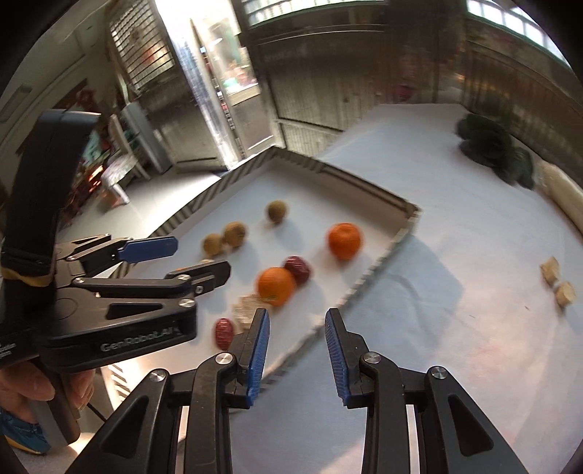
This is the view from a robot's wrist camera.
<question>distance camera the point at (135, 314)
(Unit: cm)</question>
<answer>8 cm</answer>
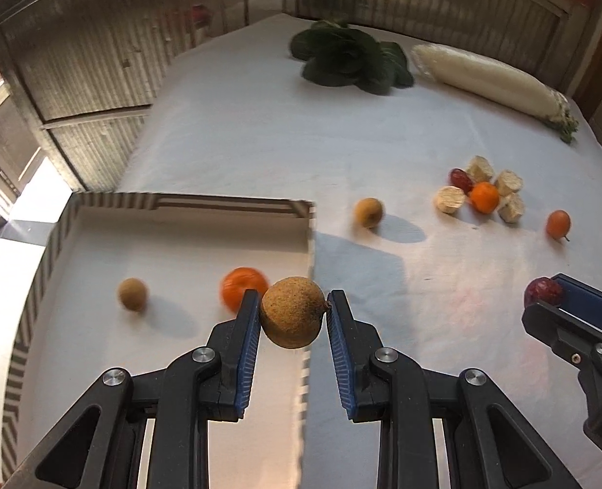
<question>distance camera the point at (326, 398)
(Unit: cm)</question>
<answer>18 cm</answer>
